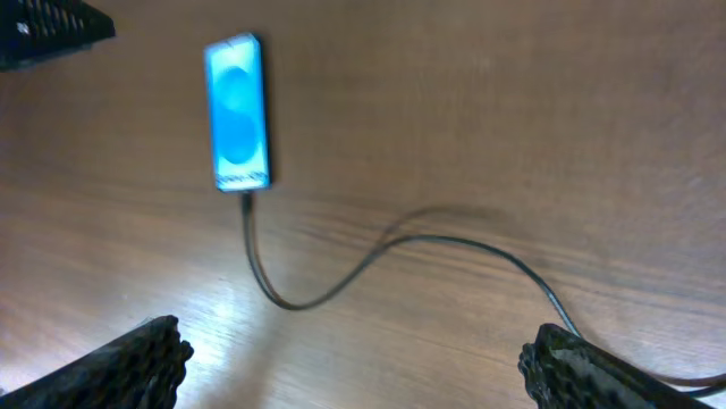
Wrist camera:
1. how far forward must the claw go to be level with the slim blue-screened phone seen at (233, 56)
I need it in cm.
Looks like 34.9 centimeters.
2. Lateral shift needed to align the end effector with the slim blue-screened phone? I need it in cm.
13.8 centimeters left to line up with the slim blue-screened phone.
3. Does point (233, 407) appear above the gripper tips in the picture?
No.
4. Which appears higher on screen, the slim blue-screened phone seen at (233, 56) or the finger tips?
In the photo, the slim blue-screened phone seen at (233, 56) appears higher than the finger tips.
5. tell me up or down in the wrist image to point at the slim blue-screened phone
Up, in the image.
